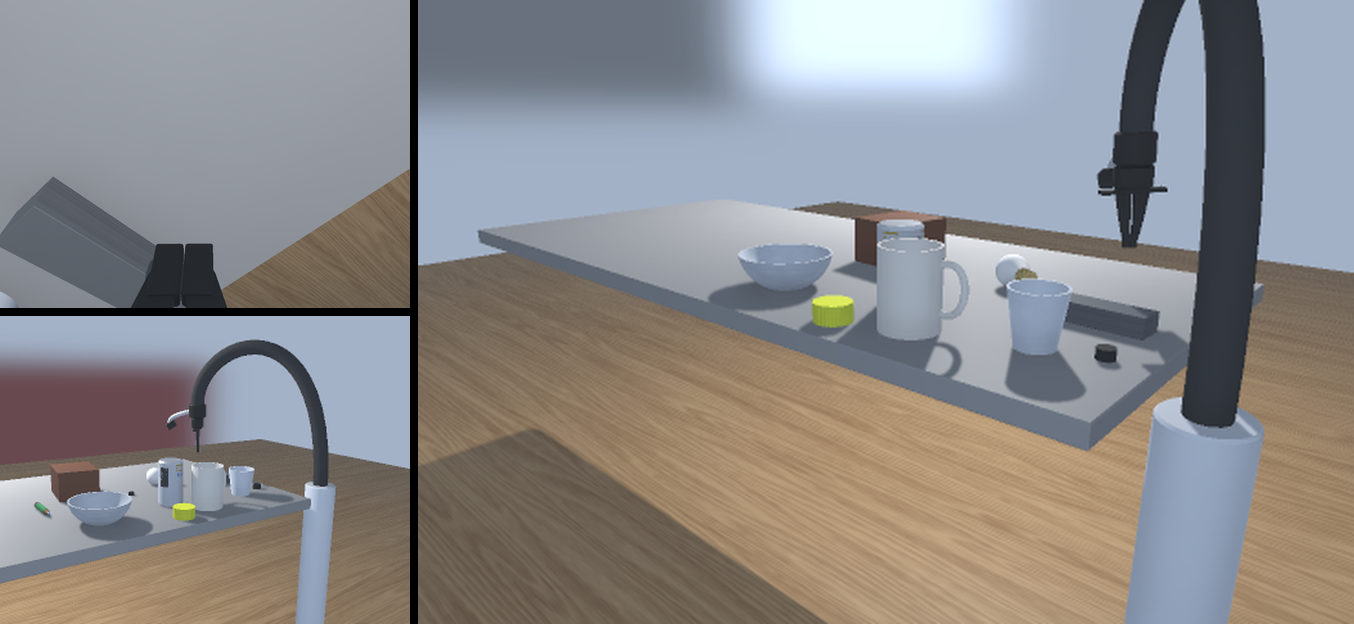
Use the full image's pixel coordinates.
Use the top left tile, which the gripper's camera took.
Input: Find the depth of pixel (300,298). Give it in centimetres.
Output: About 157.9 centimetres.
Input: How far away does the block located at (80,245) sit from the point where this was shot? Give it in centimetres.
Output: About 18.5 centimetres.
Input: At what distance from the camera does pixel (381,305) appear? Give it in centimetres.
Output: About 164.8 centimetres.
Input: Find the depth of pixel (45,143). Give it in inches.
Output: About 7.1 inches.
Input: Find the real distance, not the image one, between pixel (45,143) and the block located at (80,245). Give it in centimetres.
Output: About 6.5 centimetres.
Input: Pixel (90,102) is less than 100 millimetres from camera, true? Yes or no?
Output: No.
